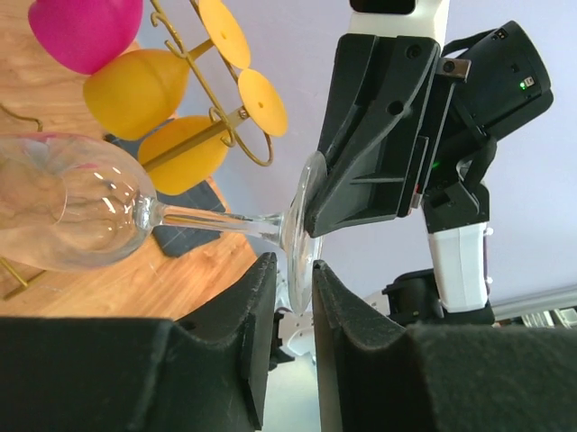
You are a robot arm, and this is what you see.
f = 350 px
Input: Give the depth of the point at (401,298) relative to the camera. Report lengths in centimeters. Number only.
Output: 52.4
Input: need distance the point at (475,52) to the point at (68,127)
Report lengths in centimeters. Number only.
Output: 56.6
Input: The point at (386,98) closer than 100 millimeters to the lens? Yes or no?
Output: No.
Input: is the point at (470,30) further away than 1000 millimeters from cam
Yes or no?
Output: No.
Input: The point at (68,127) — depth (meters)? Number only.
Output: 0.543
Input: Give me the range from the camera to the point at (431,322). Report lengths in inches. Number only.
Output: 19.2
